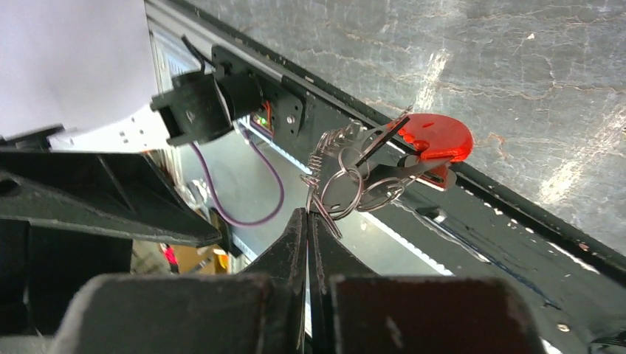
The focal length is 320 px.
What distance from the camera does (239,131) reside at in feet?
1.847

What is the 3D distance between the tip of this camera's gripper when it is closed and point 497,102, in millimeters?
228

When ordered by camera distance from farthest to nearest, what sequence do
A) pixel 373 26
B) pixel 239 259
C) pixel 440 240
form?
pixel 239 259 > pixel 440 240 > pixel 373 26

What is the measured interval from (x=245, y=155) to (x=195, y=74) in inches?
8.77

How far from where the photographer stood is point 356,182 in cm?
14.3

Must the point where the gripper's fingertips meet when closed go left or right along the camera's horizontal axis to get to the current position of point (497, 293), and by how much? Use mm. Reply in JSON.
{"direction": "right", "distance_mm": 21}

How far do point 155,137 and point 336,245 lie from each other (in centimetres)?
37.5

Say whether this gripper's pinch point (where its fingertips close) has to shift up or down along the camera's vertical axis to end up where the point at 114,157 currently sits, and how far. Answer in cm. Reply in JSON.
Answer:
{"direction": "up", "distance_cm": 2.8}

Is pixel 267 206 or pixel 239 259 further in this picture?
pixel 239 259

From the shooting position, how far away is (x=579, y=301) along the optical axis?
30.9cm

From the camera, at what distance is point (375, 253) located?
0.477m

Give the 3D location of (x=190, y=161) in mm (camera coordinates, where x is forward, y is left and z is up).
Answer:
(771, 296, 38)

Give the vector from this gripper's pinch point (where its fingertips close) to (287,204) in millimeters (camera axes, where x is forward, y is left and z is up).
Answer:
(427, 42, -31)

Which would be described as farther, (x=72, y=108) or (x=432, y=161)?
(x=72, y=108)

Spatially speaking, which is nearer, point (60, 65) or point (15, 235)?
point (15, 235)

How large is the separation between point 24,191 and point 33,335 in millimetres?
64

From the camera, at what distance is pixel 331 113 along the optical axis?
1.349 feet

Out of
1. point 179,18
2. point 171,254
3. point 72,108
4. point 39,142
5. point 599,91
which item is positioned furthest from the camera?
point 171,254

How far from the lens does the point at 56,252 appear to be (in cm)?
16.1

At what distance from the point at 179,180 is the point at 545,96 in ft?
2.744

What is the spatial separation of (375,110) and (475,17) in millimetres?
136

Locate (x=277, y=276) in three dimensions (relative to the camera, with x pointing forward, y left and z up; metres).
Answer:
(0.076, 0.008, -0.024)

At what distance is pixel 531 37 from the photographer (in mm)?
245

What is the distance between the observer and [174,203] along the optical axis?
0.158 meters

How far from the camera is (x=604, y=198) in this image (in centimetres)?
26.0

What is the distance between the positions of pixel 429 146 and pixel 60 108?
26.69 inches

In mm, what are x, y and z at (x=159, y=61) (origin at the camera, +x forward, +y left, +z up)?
(651, 313, 240)
